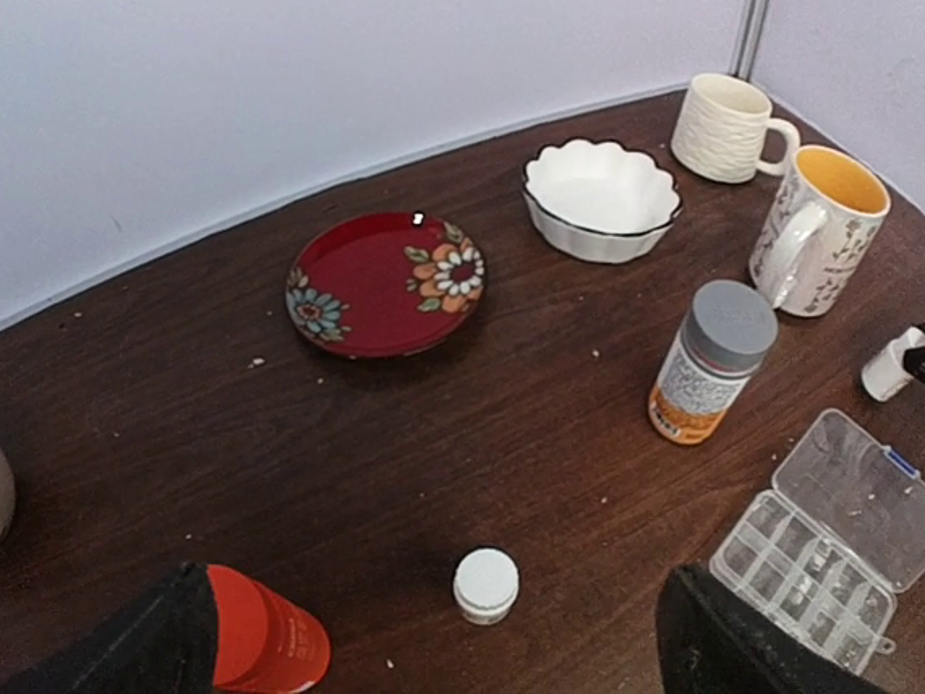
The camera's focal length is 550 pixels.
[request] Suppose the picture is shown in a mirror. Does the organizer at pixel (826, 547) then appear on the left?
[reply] yes
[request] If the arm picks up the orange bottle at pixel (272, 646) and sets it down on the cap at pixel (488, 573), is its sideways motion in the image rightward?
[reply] yes
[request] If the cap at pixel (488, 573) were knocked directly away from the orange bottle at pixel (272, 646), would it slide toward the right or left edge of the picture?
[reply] right
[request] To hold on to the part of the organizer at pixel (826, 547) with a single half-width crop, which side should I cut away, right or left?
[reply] left
